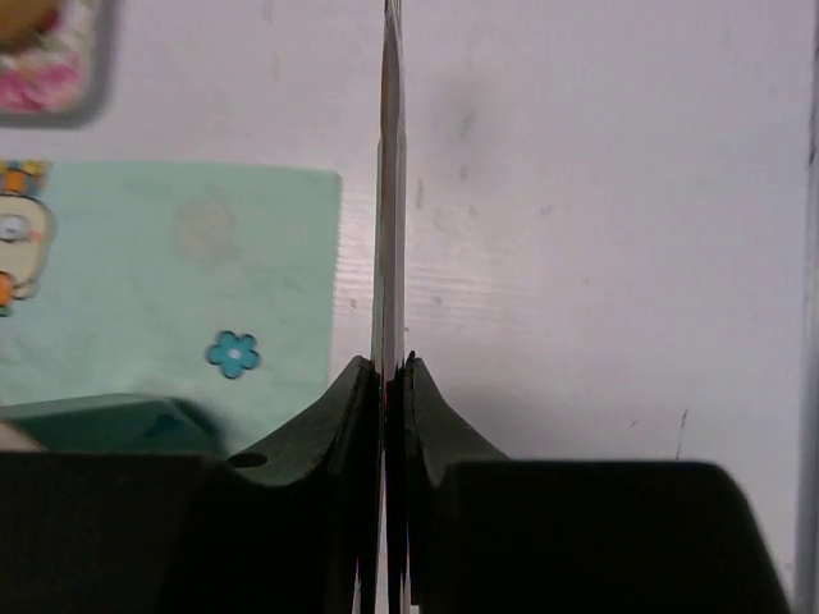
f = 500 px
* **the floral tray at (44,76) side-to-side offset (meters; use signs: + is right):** -0.20
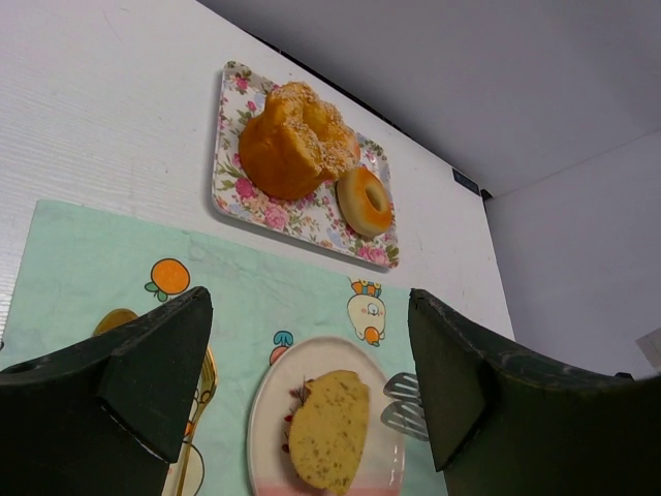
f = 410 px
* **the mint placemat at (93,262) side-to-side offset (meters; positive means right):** -0.18
